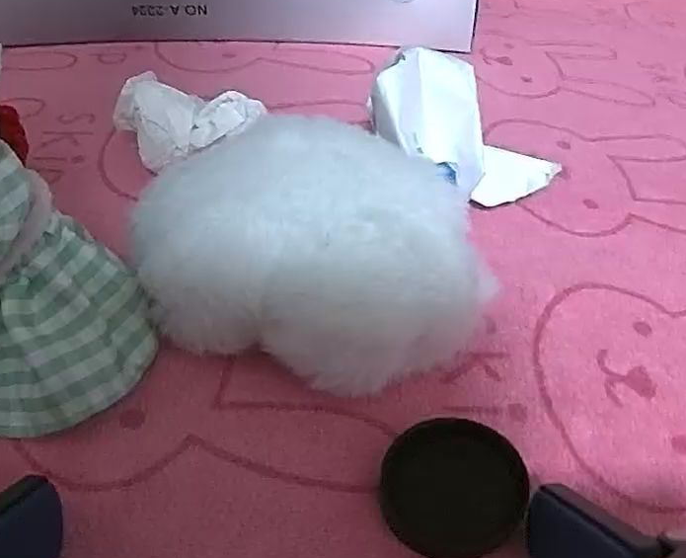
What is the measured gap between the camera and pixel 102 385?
16.2 centimetres

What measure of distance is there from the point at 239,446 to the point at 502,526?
0.063 metres

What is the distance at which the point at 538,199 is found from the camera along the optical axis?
253mm

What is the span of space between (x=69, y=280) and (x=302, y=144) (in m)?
0.067

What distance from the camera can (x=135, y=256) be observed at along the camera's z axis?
0.587 ft

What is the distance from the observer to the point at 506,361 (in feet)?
0.629

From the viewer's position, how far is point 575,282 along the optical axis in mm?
219

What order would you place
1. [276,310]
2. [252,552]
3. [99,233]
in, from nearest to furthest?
[252,552], [276,310], [99,233]

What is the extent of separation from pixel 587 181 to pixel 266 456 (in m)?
0.169

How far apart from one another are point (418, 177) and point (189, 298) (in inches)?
2.50

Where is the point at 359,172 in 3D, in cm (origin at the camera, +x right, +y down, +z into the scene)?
(0.4, -2.6, 17.9)

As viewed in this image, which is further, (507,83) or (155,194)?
(507,83)

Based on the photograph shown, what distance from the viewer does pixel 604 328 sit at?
205mm

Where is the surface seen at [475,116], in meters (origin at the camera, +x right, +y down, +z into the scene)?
(0.040, -0.049, 0.215)

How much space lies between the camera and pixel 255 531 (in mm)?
149

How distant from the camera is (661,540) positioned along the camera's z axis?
0.091 m

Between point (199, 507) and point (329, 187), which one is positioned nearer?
point (199, 507)

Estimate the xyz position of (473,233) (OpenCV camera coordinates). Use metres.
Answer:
(0.042, -0.015, 0.233)

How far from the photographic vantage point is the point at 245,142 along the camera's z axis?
0.187m

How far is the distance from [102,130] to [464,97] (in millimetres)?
142

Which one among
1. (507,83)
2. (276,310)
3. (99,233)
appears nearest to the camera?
(276,310)

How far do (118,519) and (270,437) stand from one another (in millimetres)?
41

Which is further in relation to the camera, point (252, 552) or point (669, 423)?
point (669, 423)
